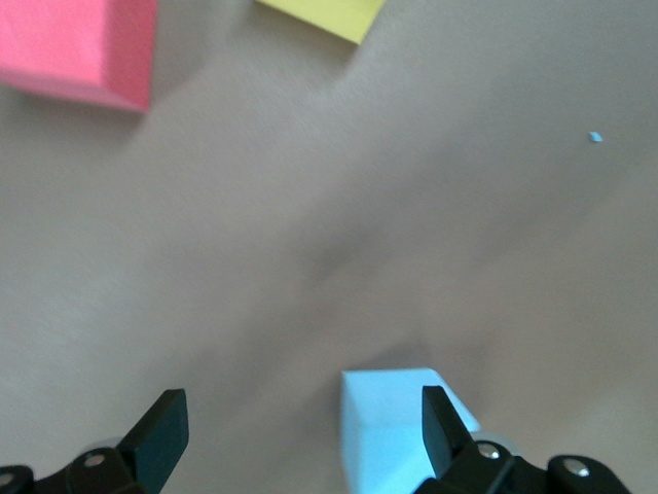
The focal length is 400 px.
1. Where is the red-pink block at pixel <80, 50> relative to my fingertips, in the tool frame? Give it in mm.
left 91 / up 139 / forward 13
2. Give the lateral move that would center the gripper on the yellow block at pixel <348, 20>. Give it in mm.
right 20
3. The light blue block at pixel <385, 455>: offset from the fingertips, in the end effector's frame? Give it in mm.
right 37 / down 46 / forward 26
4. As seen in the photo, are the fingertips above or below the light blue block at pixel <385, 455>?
above
